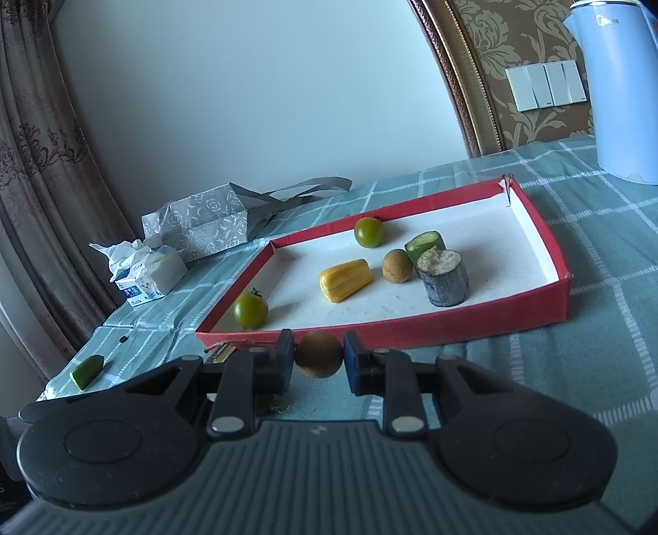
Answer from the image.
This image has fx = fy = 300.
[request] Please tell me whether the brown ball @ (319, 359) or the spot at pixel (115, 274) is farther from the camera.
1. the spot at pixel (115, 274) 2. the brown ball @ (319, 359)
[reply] 1
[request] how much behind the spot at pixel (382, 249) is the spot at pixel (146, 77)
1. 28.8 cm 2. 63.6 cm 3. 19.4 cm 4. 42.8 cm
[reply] 4
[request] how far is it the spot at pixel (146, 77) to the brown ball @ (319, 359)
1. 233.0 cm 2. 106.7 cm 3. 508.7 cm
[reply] 2
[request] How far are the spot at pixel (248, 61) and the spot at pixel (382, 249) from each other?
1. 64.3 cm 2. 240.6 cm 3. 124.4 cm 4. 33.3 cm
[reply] 1
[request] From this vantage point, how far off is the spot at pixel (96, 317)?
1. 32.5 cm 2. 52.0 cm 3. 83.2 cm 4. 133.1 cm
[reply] 3
